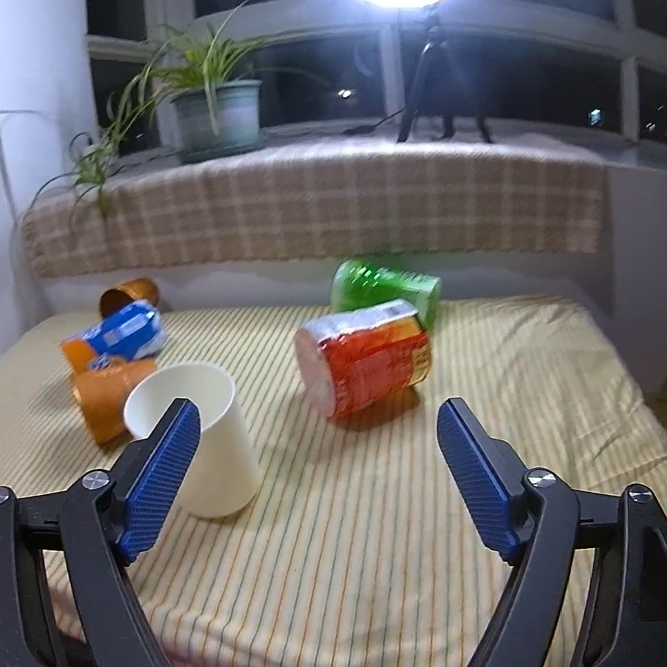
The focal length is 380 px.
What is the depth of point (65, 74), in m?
0.560
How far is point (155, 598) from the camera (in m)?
0.169
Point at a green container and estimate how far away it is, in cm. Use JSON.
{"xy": [385, 288], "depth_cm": 40.0}
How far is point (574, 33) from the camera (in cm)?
76.5
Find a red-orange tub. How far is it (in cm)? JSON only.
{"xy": [369, 365], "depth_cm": 27.8}
